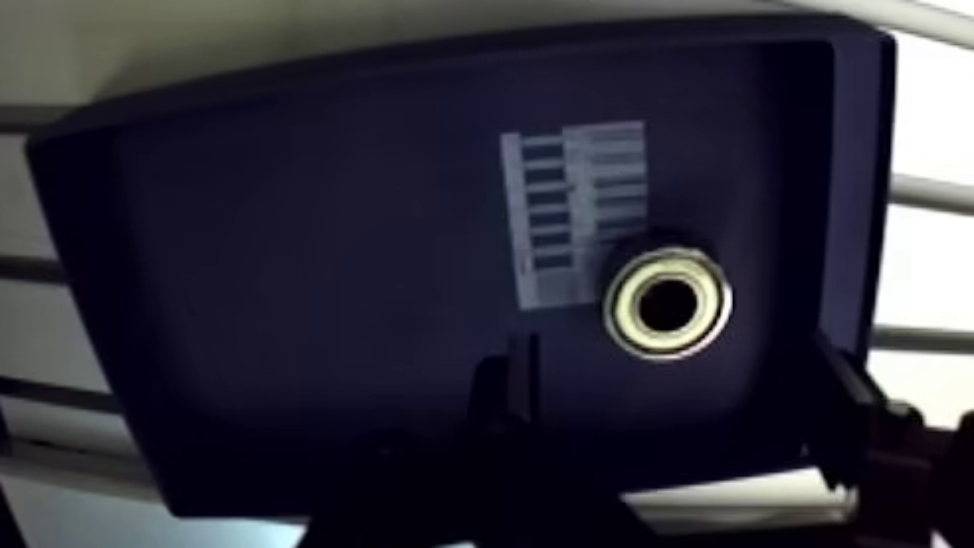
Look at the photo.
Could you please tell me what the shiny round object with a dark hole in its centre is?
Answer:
It appears to be a metal ball bearing.
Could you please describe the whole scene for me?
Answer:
A dark, shallow rectangular bin holds a metal ring-shaped part that looks like a bearing, next to a pale label with a grid of bars. The bin rests against light-coloured horizontal bars, with bright areas showing between some of them. Dark silhouetted gripper parts reach in from the bottom and the lower right.
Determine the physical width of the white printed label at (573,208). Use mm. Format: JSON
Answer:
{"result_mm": 35}
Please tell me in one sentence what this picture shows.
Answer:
It shows a close view into a dark bin with a round metal part and a pale label inside, with a gripper at the lower edge.
